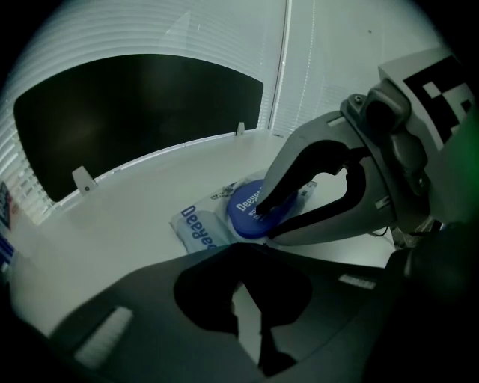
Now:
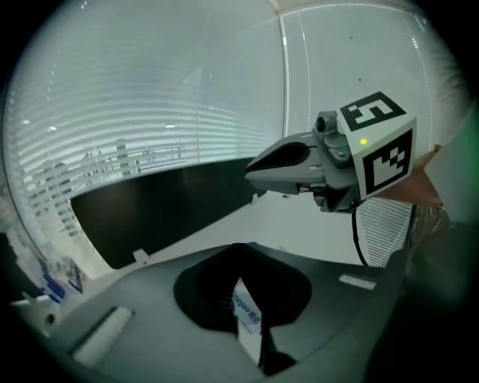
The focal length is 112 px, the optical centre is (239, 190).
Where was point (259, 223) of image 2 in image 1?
[245, 148]
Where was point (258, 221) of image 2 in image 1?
[244, 146]
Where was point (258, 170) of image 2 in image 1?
moved
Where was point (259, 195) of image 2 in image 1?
[247, 127]
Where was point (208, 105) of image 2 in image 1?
out of view
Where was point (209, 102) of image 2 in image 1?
out of view
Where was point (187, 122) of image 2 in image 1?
out of view
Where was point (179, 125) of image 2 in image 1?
out of view
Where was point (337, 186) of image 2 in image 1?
moved
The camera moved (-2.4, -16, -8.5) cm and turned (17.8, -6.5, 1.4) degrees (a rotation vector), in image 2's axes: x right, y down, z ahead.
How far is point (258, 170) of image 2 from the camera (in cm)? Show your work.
Same point in image 1: it moved, so can't triangulate
Depth by eye ≈ 13.6 cm
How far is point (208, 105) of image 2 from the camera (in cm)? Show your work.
Same point in image 1: out of view, so can't triangulate
Depth by eye ≈ 29.7 cm
